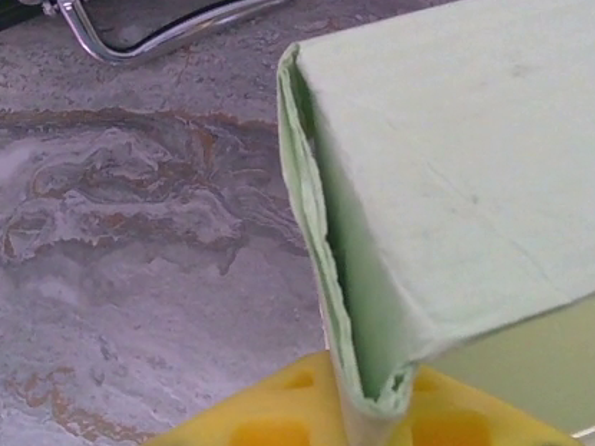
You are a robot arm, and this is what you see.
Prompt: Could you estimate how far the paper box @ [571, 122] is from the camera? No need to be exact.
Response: Approx. 69 mm

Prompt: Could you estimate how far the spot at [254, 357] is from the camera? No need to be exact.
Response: Approx. 230 mm

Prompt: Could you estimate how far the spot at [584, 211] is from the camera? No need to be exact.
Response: Approx. 62 mm

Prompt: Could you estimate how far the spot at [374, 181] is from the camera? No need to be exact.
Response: Approx. 68 mm

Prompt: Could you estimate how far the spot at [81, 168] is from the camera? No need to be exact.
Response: Approx. 249 mm

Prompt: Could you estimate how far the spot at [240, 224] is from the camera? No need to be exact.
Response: Approx. 238 mm

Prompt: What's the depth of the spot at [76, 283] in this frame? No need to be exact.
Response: Approx. 241 mm

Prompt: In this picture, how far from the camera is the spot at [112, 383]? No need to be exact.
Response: Approx. 234 mm

